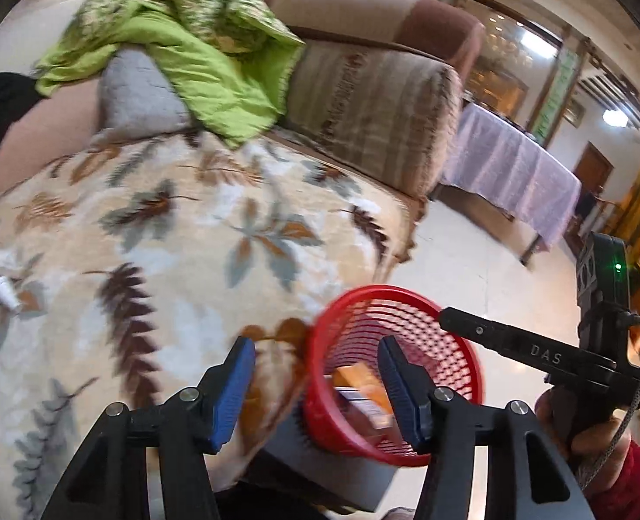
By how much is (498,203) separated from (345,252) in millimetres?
1694

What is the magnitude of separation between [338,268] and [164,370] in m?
0.234

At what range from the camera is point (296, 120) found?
65.3cm

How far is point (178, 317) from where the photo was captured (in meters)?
0.219

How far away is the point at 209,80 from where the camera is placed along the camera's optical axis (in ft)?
1.707

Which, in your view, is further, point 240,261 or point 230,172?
point 230,172

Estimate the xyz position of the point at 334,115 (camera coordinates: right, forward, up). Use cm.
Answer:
(3.6, 58.8, 35.3)

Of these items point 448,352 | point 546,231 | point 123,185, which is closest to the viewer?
point 448,352

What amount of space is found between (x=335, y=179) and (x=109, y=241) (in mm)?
407

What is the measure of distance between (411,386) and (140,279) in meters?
0.266

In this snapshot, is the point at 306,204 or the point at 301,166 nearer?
the point at 306,204

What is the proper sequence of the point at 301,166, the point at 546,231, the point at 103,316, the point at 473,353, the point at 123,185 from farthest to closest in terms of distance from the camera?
the point at 546,231
the point at 301,166
the point at 123,185
the point at 473,353
the point at 103,316

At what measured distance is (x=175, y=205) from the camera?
33.8cm

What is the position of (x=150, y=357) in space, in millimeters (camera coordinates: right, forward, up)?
(-143, 183, -80)

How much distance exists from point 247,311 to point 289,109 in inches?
24.16

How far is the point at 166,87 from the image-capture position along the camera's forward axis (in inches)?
18.47

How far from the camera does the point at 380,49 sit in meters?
0.496

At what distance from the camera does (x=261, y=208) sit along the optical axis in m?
0.373

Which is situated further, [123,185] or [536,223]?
[536,223]

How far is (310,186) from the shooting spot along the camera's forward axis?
1.522ft

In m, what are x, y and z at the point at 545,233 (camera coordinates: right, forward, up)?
(1.554, 1.362, 0.203)

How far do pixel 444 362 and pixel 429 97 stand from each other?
49.9 cm

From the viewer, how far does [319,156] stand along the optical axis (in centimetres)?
60.4
